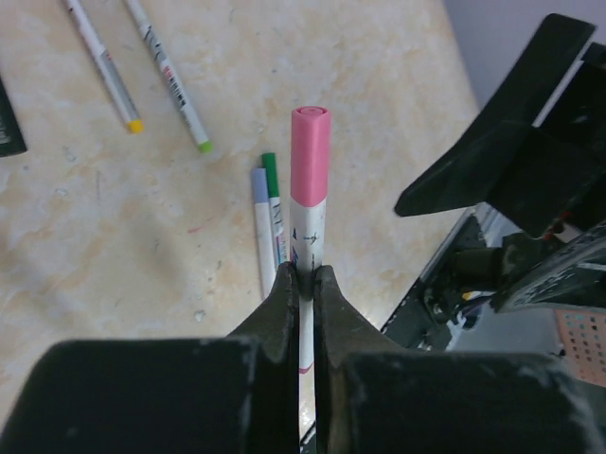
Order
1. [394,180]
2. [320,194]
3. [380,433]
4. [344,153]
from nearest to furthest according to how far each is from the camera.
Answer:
[380,433], [320,194], [344,153], [394,180]

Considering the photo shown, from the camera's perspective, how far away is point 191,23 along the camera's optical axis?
0.300 metres

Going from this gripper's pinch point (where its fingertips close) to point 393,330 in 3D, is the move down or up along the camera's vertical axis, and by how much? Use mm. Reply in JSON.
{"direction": "down", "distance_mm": 106}

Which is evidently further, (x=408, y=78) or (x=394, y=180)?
(x=408, y=78)

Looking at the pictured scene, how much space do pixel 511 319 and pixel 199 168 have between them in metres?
0.640

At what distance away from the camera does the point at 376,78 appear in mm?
458

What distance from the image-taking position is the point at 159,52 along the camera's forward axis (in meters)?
0.272

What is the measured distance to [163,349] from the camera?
0.115 feet

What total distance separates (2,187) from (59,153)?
3.7cm

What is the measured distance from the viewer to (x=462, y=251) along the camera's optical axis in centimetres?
53.6

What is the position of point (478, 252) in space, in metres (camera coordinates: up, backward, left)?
(-0.034, -0.509, -0.236)

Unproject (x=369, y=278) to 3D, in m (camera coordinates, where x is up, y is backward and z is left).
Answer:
(-0.059, -0.428, -0.071)

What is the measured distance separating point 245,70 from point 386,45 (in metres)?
0.235

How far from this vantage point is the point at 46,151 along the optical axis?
0.755 ft

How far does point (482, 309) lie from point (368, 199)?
322 millimetres

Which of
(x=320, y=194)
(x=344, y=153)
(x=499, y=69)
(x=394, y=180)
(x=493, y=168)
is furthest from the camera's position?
(x=499, y=69)

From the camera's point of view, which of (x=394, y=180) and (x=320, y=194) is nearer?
(x=320, y=194)

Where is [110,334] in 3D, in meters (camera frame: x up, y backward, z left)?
(-0.072, -0.248, 0.134)

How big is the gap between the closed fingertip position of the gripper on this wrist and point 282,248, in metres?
0.190

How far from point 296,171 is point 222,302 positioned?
213 millimetres

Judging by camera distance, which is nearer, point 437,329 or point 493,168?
point 493,168

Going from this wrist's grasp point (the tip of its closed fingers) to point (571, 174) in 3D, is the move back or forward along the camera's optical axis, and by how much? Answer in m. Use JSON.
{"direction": "forward", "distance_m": 0.036}

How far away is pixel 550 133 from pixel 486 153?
1.62 inches

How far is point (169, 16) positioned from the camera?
28.8 cm

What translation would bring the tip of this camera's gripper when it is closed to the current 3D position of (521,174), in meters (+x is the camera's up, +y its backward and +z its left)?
(0.049, -0.054, -0.117)

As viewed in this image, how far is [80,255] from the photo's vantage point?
239 mm

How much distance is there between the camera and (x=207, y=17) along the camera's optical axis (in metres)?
0.310
